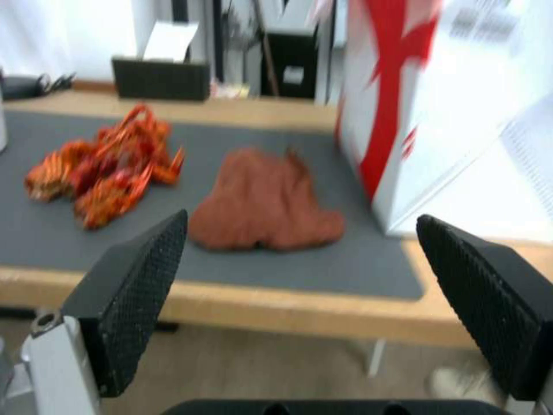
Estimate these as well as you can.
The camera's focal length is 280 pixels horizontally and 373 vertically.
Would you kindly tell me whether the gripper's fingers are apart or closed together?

The gripper's fingers are apart.

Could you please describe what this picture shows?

Two dark gripper fingers face a wooden table with a dark grey mat, on which there are a crumpled orange-red item, a rust-brown cloth and a large white item with red markings.

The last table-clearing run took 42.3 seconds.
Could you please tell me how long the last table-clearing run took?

42.3 seconds.

So how far away from us is the rust-red towel located at (x=265, y=202) in this picture? Roughly is fine.

~12 in

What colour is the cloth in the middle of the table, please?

The cloth is rust-brown.

